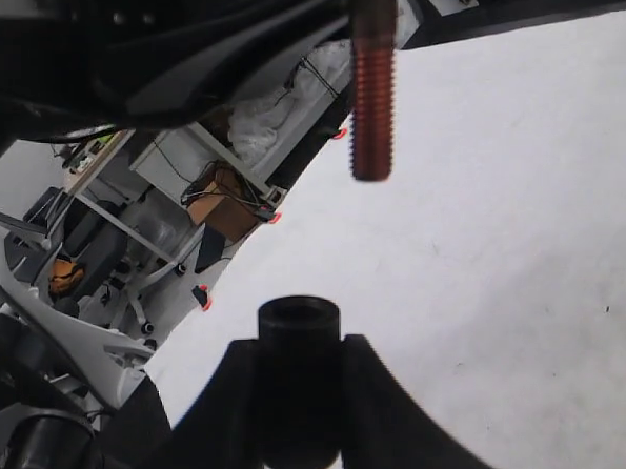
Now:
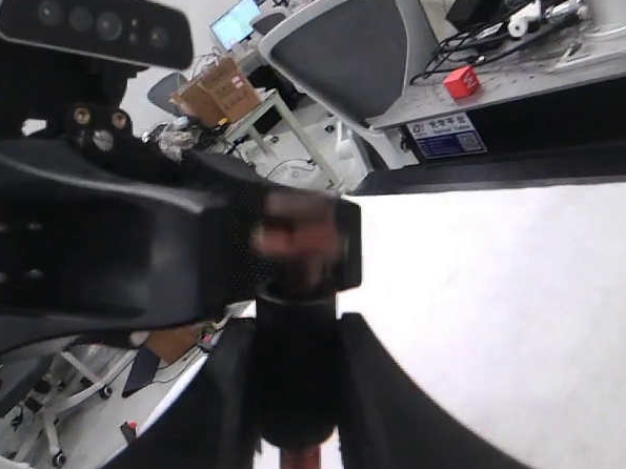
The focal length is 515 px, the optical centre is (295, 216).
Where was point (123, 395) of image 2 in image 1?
[196, 272]
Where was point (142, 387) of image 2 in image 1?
[212, 263]
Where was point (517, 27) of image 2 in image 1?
out of view
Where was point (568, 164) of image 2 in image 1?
out of view
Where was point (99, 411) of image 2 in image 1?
[177, 286]
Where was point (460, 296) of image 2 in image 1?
[524, 140]
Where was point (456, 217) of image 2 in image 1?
[521, 57]
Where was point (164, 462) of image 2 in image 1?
on the gripper
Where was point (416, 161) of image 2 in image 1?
[476, 4]
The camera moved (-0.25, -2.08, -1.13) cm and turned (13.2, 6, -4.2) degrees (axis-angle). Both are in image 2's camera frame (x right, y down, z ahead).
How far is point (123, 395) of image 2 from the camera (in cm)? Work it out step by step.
In image 1: (196, 272)
Lens distortion: small
Corrected for the turn = (196, 272) rotated by (-13.2, -6, 4.2) degrees = (123, 390)
Shift in y = 390 - 395 = -5 px, too small to triangulate
Depth ≈ 223.9 cm
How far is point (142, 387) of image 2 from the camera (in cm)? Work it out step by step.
In image 1: (212, 263)
Lens distortion: small
Corrected for the turn = (212, 263) rotated by (-13.2, -6, 4.2) degrees = (142, 381)
Shift in y = 381 - 387 = -6 px, too small to triangulate
Depth ≈ 219.3 cm
